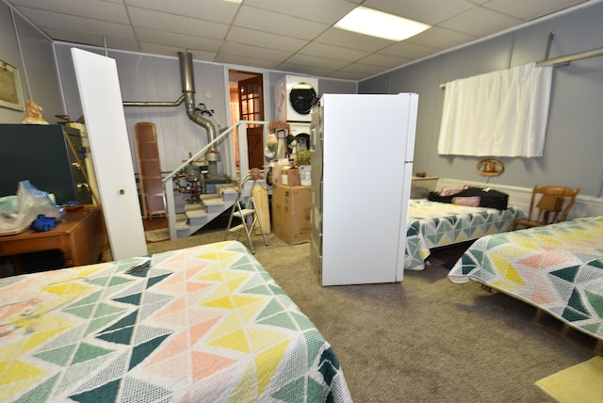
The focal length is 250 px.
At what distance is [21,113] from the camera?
2734 mm

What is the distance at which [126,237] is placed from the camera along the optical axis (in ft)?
7.15

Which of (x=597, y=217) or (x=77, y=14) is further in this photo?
(x=77, y=14)

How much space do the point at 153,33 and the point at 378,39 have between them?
3108 millimetres

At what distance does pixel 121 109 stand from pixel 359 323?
2.57m

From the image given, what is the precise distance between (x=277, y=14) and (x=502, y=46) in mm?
2911

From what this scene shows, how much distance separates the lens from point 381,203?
2.29 meters

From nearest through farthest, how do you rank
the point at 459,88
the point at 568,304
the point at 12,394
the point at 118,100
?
1. the point at 12,394
2. the point at 568,304
3. the point at 118,100
4. the point at 459,88

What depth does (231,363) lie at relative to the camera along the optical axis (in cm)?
69

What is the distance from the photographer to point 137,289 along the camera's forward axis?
3.46 ft

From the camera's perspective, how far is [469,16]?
114 inches

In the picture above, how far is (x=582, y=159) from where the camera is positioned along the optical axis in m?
2.76

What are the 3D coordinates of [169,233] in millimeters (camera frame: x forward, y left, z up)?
(3922, 2049, -488)

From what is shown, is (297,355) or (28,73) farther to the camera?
(28,73)

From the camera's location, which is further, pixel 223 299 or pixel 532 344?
pixel 532 344

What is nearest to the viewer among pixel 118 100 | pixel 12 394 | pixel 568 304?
pixel 12 394

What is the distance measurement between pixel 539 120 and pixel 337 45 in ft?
9.11

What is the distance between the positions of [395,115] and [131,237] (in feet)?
8.25

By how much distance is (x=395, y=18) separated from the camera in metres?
2.98

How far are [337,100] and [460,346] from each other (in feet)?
6.51

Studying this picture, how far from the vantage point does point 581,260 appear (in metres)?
1.61

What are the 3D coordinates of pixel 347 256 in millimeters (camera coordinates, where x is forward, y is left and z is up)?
(2359, -425, -513)

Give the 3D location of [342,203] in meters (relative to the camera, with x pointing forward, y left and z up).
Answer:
(2.26, -0.37, -0.02)
